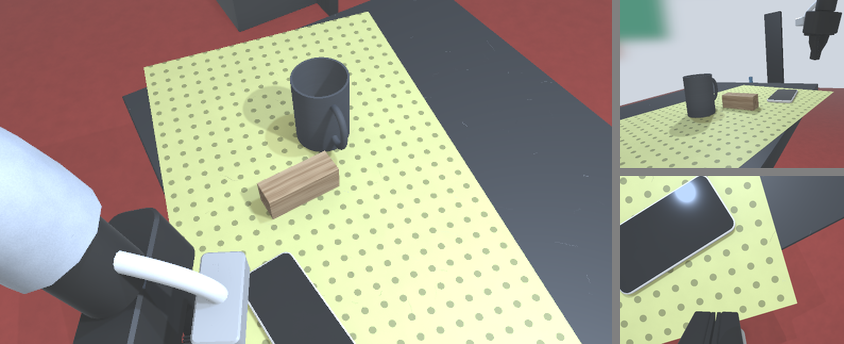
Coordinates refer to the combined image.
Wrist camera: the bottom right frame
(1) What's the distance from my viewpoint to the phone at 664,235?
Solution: ~22.5 cm
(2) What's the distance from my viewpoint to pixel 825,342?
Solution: ~109.1 cm
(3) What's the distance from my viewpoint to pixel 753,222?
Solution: ~23.3 cm
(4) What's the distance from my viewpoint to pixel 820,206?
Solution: ~23.3 cm
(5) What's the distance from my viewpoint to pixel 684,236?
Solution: ~22.5 cm
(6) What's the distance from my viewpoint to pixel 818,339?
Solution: ~109.1 cm
